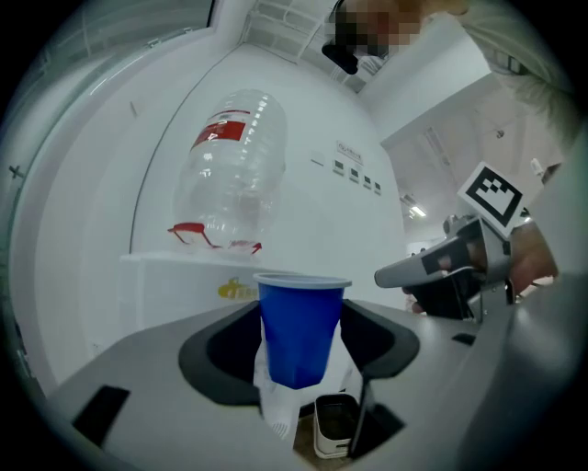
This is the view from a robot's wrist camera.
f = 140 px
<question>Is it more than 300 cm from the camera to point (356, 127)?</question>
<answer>no</answer>
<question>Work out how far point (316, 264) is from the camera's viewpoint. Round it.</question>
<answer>60 cm, roughly.</answer>
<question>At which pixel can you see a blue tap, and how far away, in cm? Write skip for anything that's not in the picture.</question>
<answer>skip</answer>
